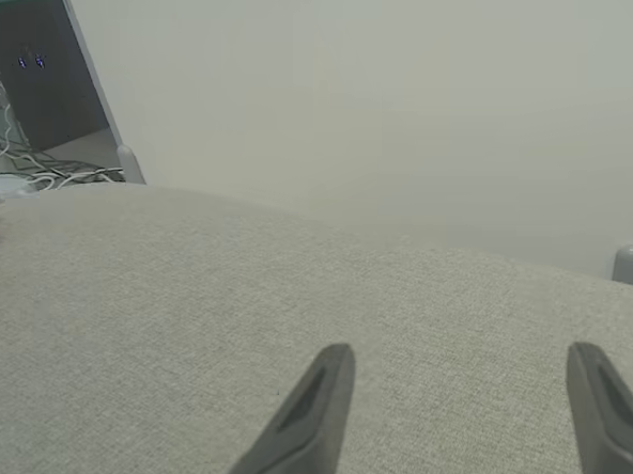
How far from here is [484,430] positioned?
0.19 m

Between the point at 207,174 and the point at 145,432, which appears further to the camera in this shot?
the point at 207,174

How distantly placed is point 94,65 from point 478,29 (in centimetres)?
77.6

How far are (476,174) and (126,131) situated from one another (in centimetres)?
74.8

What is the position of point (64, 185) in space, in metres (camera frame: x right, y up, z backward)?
(-0.666, 0.130, -1.664)

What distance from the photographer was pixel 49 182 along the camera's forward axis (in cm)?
176.6

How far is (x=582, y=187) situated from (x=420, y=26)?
0.26 metres

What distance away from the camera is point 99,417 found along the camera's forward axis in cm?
24.1

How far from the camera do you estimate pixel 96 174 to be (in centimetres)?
177.8

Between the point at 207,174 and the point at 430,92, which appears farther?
the point at 207,174

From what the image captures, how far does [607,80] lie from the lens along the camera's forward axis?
0.50 meters

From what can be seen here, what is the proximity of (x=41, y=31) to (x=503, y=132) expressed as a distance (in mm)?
1993

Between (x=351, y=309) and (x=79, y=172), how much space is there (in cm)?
173.6

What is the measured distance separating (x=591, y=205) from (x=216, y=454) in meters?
0.51

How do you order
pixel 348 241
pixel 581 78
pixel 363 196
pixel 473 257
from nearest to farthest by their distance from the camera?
1. pixel 473 257
2. pixel 348 241
3. pixel 581 78
4. pixel 363 196

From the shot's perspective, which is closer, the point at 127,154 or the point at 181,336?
the point at 181,336

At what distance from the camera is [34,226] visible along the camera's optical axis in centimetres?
48.8

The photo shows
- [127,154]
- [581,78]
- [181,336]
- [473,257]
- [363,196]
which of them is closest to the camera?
[181,336]

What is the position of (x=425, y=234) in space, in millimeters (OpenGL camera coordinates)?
(152, 6, -751)

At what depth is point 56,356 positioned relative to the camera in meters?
0.29

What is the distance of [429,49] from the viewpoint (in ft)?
2.07

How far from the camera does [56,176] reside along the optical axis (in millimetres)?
1773

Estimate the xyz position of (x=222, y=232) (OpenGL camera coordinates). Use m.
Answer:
(-0.067, 0.002, -0.427)
